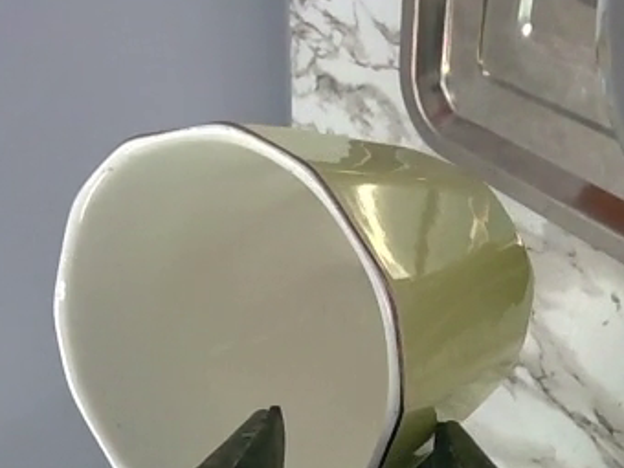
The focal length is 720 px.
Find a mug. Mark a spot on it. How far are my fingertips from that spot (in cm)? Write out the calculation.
Where the fingertips would meet: at (362, 432), depth: about 14.9 cm
Mug: at (239, 333), depth: about 18.2 cm
Forward = object depth - fingertip depth = 18.2 - 14.9 = 3.3 cm
Right of the fingertips: about -3.2 cm
Down from the fingertips: about -2.1 cm
Total distance = sqrt(forward^2 + right^2 + down^2) = sqrt(3.3^2 + (-3.2)^2 + (-2.1)^2) = 5.1 cm
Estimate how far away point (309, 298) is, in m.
0.192
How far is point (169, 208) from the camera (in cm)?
15.3
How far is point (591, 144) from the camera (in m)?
0.292
